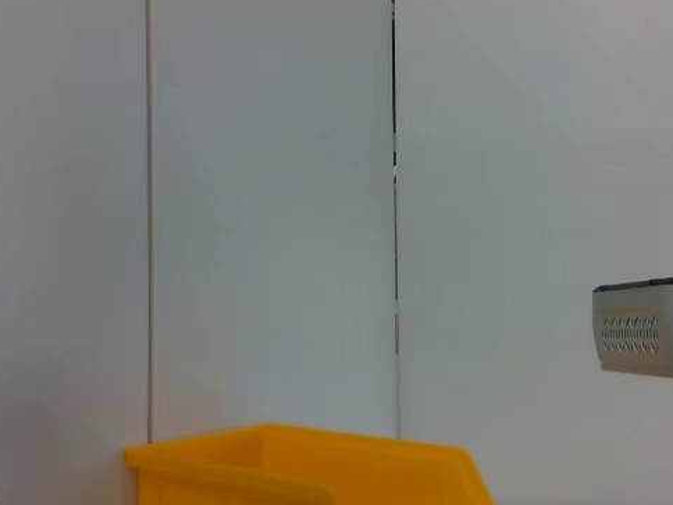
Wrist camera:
Depth ordering question: the spot at pixel column 152, row 188 in front of the grey panelled wall at pixel column 274, row 177 relative to the camera? yes
Depth ordering question: the spot at pixel column 401, row 258 in front of the spot at pixel column 53, row 92 relative to the camera? no
Depth ordering question: the spot at pixel column 544, row 361 in front of the spot at pixel column 134, row 34 relative to the camera? no
From this vantage point, how far off is the spot at pixel column 107, row 277? 21.8 in
Can you measure the grey panelled wall at pixel column 274, row 177 to the spot at pixel column 152, row 188? 6.3 in
From the camera, how far is the spot at pixel column 116, row 96? 22.3 in
What distance separates the spot at pixel column 134, row 34 from the spot at pixel column 53, row 92? 3.6 in
